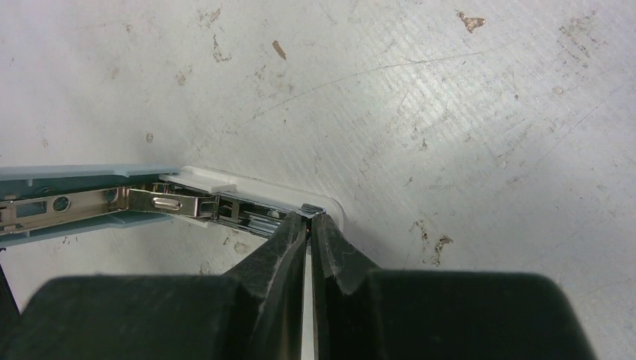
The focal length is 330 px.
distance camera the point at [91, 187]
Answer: Approximately 147 mm.
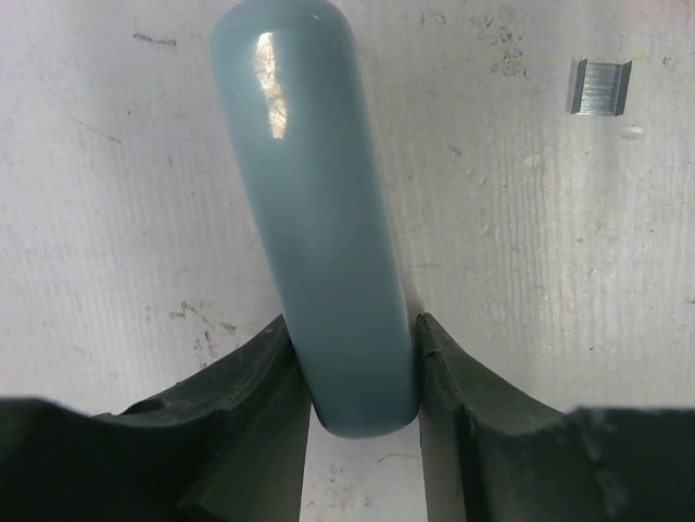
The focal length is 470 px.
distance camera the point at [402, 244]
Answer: Approximately 147 mm.
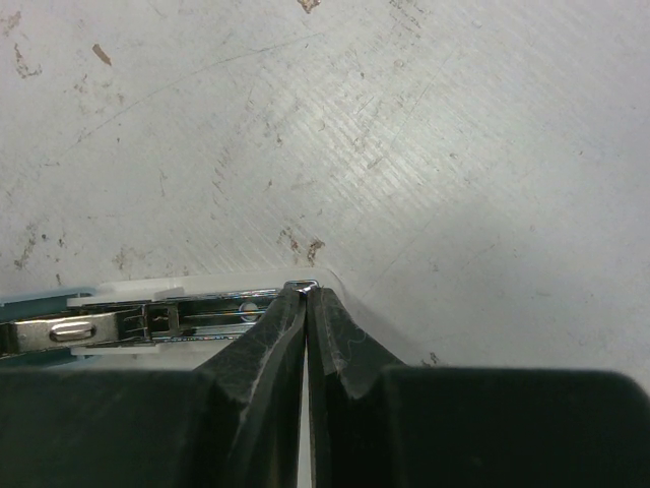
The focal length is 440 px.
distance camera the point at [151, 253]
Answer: Approximately 184 mm.
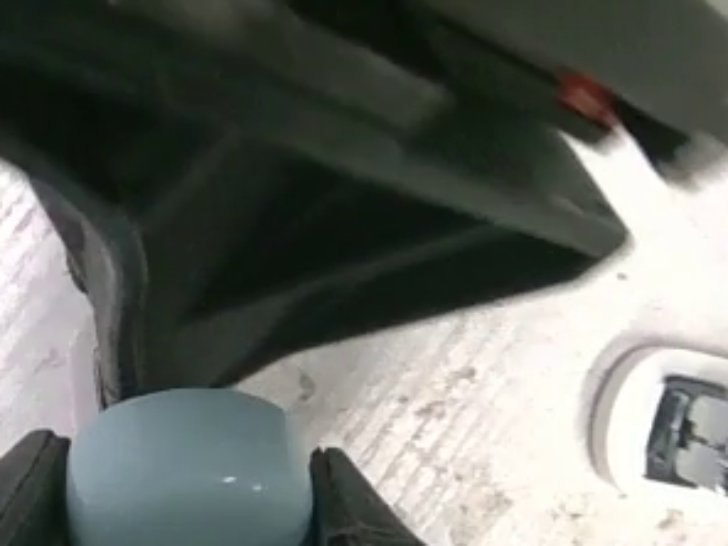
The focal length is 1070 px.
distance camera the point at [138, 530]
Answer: Approximately 111 mm.
